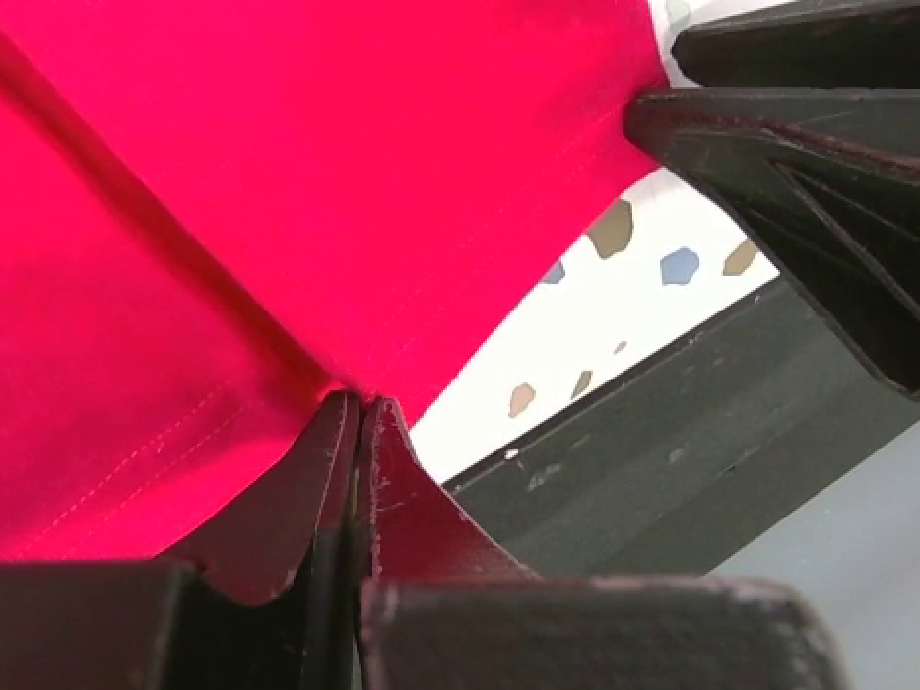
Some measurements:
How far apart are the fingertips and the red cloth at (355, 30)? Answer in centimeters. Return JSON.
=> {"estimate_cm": 7.0}
